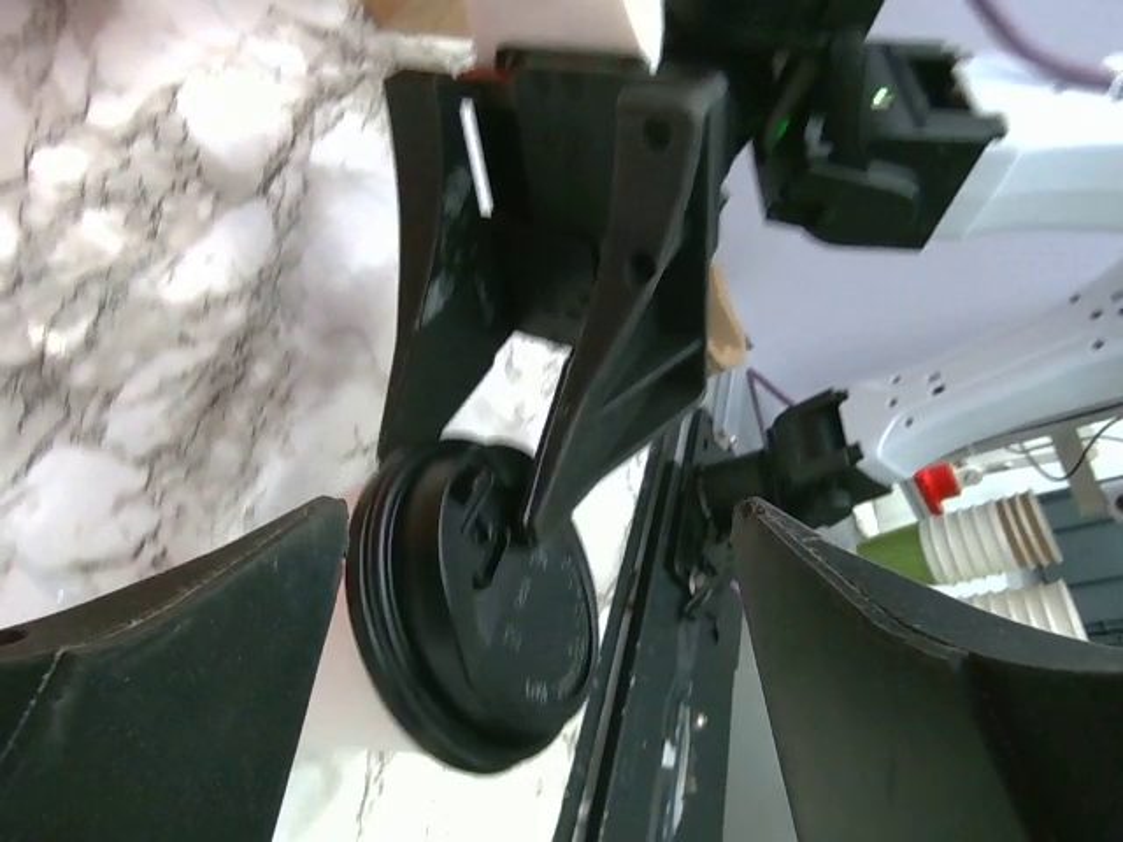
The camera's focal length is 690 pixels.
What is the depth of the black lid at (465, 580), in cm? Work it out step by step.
True span ≈ 8.0 cm
Endpoints: (427, 452), (519, 759)
Apparent span = √((519 - 427)² + (759 - 452)²) = 320 px
Depth = focal length · true span / apparent span = 690 · 8.0 / 320 = 17.2 cm
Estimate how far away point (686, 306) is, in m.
0.207
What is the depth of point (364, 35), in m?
0.414
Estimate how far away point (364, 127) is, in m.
0.386
